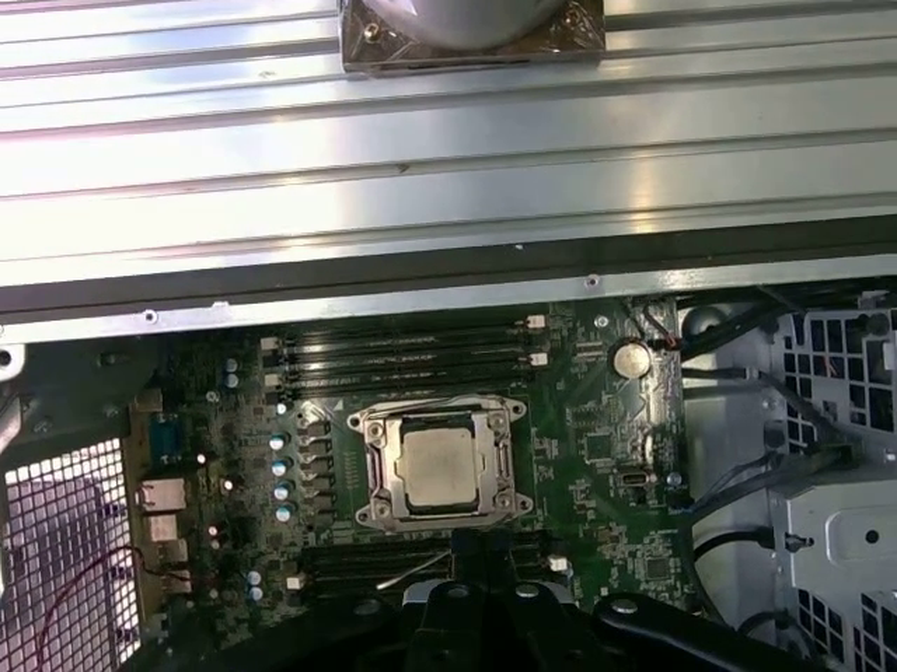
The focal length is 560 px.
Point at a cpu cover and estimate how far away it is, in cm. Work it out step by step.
Position in the image: (377, 457)
Edges: (367, 469), (512, 458)
Apparent size = √((512 - 367)² + (469 - 458)²) = 145 px
Real size ≈ 8.3 cm
Depth = focal length × real size / apparent size = 560 × 8.3 / 145 = 32.1 cm
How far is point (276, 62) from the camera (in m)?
0.341
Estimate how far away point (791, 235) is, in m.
0.169
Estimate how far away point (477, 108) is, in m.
0.342
